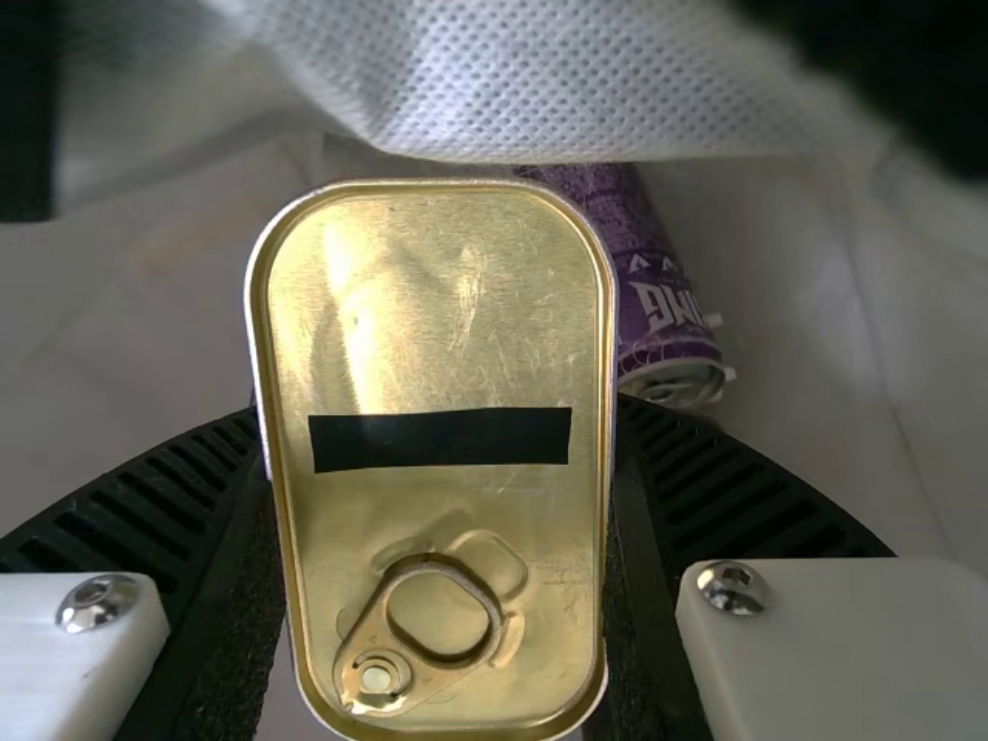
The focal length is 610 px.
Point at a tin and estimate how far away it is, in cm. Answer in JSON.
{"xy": [429, 317], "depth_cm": 9.0}
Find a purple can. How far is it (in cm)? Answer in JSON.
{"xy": [670, 366], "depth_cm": 21.7}
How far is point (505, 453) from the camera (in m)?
0.09
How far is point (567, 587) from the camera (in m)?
0.10
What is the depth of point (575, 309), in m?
0.09
